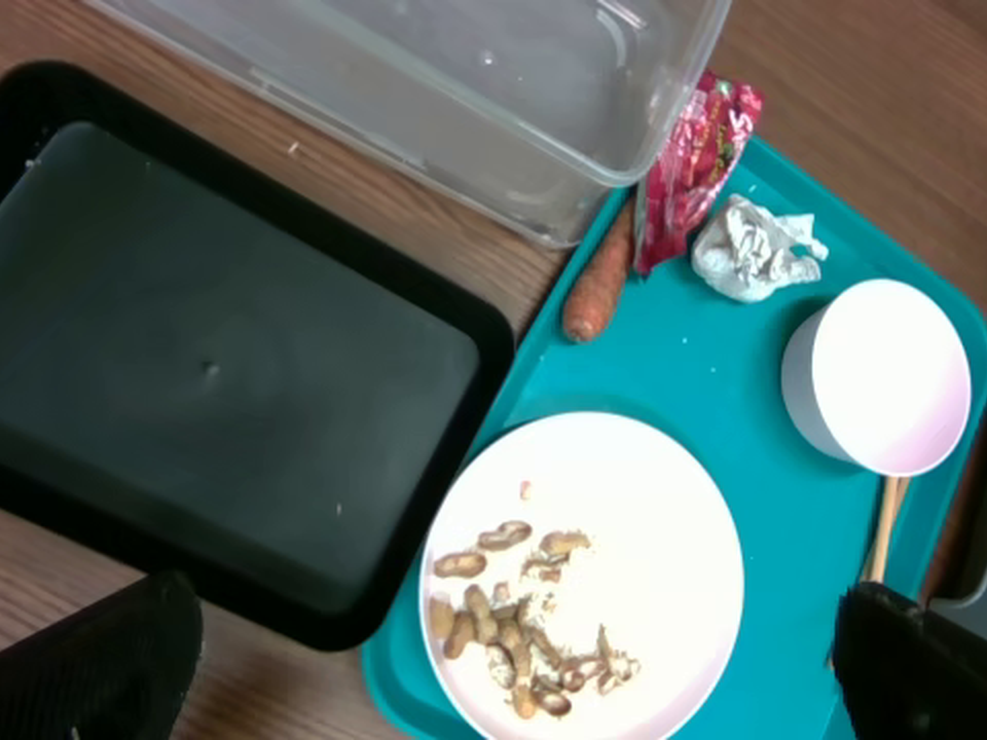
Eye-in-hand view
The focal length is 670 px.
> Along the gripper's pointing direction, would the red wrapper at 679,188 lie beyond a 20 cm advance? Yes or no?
yes
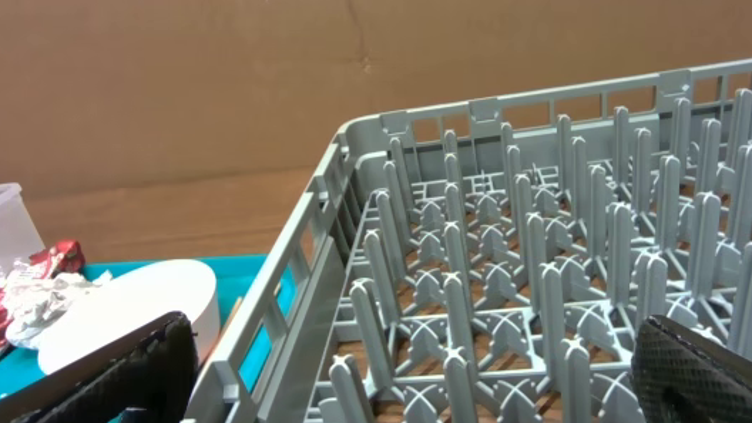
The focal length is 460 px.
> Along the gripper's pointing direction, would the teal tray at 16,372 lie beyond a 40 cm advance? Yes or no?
no
